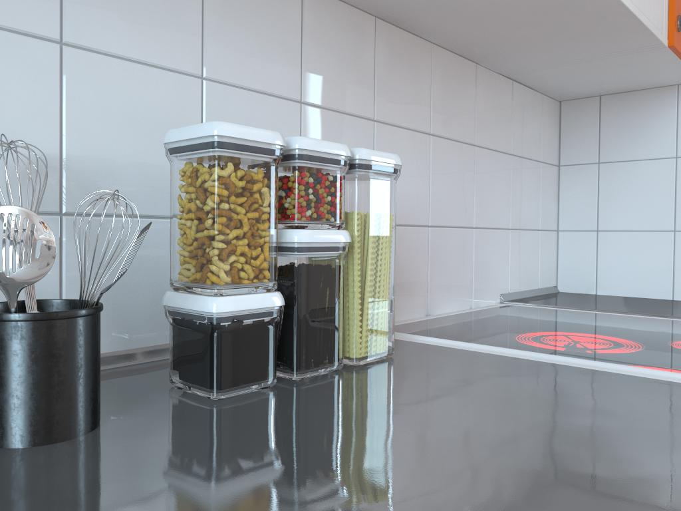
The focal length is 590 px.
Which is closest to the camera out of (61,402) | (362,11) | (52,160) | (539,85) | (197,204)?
(61,402)

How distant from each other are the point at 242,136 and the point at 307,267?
16cm

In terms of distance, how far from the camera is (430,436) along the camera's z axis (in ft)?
1.51

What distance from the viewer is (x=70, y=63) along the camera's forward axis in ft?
2.14

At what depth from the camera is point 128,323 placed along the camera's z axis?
27.9 inches

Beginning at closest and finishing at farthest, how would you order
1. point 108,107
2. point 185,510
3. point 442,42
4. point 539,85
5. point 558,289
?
point 185,510 → point 108,107 → point 442,42 → point 539,85 → point 558,289

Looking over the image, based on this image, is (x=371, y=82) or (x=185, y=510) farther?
(x=371, y=82)

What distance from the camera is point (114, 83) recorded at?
0.69 metres

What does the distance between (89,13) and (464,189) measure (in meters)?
0.87

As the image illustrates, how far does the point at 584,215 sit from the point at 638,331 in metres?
0.72

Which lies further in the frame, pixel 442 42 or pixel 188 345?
pixel 442 42

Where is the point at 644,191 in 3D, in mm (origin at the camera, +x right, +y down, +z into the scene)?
(845, -150, 1549)

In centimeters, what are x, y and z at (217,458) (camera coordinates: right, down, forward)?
(-7, 15, 41)

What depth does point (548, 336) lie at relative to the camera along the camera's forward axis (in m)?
0.94

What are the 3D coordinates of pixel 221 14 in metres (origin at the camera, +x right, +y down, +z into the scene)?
(-0.14, -0.32, 0.80)

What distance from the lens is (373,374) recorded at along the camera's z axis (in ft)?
2.18

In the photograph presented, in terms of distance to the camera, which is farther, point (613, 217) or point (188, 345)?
point (613, 217)

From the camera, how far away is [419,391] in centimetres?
59

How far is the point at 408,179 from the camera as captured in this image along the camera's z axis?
3.74 feet

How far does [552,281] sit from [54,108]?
1434 millimetres

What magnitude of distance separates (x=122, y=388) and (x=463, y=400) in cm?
34

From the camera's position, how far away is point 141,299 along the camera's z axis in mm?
721

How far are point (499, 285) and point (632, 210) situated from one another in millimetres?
454
